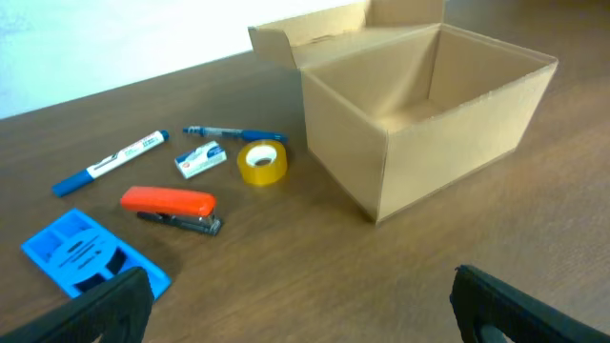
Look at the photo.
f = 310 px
Which thirds line could the blue plastic case located at (81,255) reach without crossing the centre of the frame: right or left?
Answer: Left
Which side border of the image, right or left, has more space between it and the blue plastic case located at (81,255)?
Answer: Right
